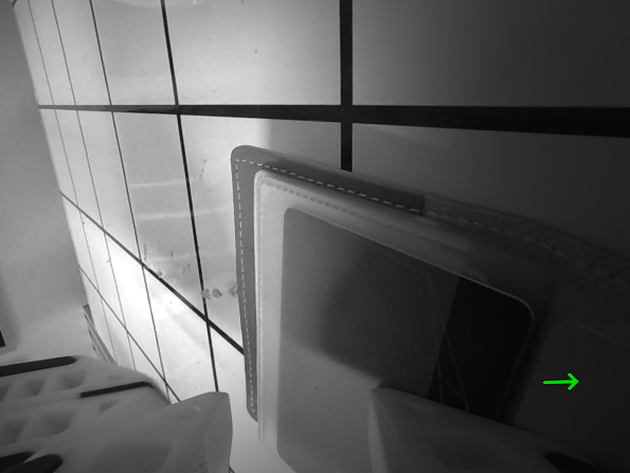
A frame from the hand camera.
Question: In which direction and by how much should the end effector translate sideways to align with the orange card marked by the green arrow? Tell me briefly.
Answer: About 1.7 inches right, I think.

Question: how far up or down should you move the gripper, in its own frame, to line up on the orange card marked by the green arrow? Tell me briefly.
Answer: Target offset 1.0 inches up.

